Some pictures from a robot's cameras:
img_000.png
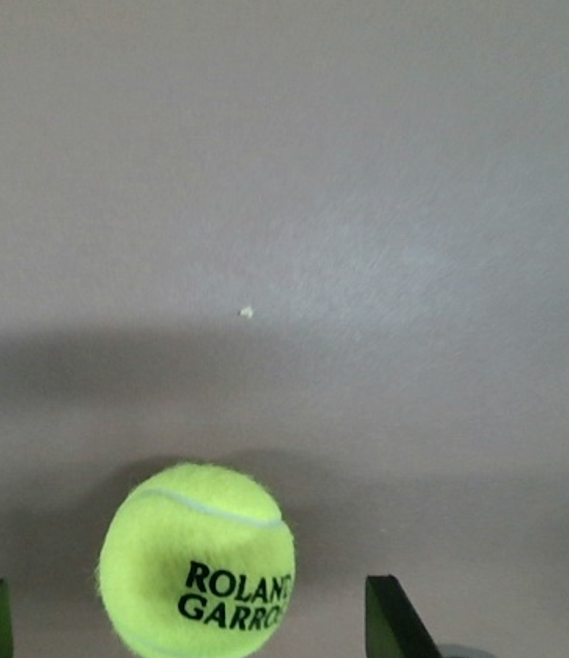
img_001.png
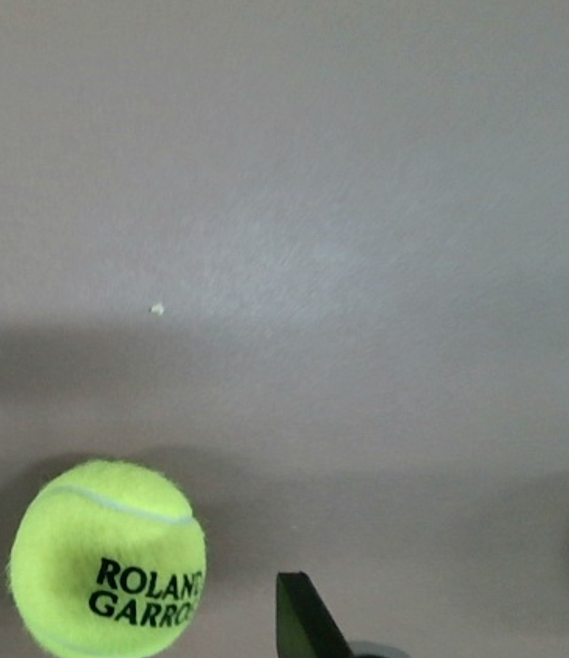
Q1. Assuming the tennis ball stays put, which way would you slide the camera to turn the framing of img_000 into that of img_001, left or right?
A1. right

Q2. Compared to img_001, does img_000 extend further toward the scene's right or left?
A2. left

